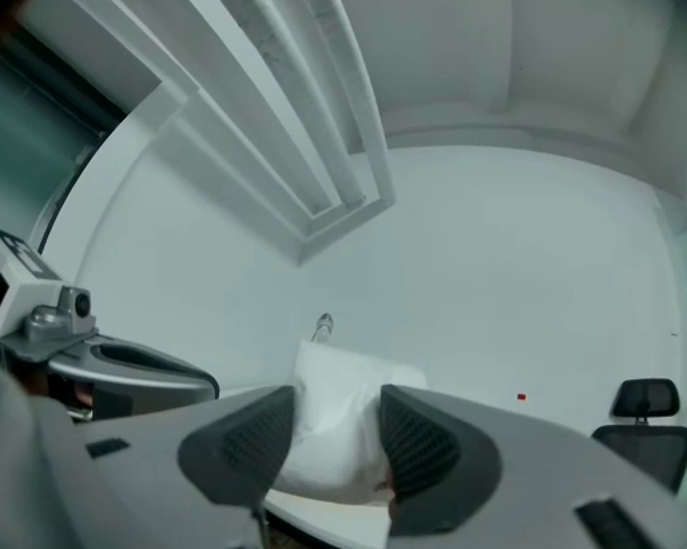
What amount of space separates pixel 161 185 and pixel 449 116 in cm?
214.6

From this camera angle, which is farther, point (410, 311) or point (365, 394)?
point (410, 311)

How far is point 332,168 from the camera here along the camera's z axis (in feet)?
3.186

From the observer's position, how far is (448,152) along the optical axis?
115.2 centimetres

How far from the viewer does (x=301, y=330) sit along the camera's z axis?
1041 mm

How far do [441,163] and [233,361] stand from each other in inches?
62.58

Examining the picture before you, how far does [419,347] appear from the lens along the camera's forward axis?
81.3 centimetres

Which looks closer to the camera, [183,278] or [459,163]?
[183,278]

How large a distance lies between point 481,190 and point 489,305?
650 mm

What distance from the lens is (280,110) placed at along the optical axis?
2.539 feet

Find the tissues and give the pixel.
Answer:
[336, 408]

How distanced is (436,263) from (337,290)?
0.511 m

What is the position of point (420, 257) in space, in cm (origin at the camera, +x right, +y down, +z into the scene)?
(37.8, -8.7, 96.6)

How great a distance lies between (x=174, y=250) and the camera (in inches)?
22.21

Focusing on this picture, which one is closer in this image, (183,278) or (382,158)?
(183,278)

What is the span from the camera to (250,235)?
0.878 meters

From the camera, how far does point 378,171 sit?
94.6 centimetres

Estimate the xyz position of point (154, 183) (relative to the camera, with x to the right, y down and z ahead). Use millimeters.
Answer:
(-612, -310, 480)
